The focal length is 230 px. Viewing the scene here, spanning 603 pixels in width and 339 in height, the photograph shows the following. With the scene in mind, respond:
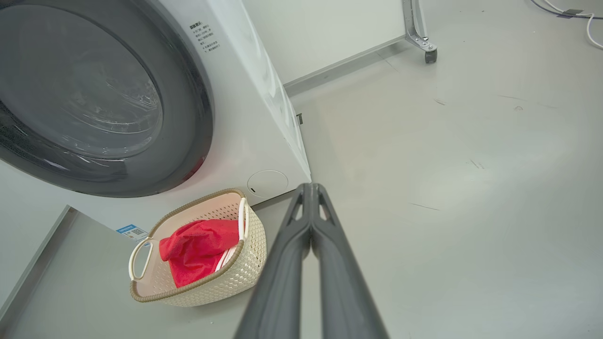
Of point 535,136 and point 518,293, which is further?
point 535,136

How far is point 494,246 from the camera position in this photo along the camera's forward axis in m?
0.374

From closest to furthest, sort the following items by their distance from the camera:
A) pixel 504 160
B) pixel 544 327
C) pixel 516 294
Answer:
pixel 544 327, pixel 516 294, pixel 504 160

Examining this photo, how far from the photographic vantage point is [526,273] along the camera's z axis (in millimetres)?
331

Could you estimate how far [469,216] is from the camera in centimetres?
42.1

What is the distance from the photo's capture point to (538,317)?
293 millimetres

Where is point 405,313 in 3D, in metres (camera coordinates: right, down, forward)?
(0.168, 0.233, 0.364)

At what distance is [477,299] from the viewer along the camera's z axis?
13.24 inches

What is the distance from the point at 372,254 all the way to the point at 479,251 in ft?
0.577

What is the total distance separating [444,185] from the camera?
0.476 meters

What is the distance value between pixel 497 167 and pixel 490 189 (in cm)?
5.6

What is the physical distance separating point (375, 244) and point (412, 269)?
0.258 feet

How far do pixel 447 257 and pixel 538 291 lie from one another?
0.400 ft

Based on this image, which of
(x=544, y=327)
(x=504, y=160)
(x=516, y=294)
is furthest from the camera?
(x=504, y=160)

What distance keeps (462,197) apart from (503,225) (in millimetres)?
80

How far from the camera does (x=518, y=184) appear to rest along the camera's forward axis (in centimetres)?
42.0

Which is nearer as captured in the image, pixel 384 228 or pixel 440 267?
pixel 440 267

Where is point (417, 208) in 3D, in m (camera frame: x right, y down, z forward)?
(0.237, 0.082, 0.469)

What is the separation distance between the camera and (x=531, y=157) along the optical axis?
0.440m

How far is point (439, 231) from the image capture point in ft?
1.399

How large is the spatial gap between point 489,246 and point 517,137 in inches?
10.39

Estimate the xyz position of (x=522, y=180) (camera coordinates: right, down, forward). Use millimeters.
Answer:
(418, 23, 421)
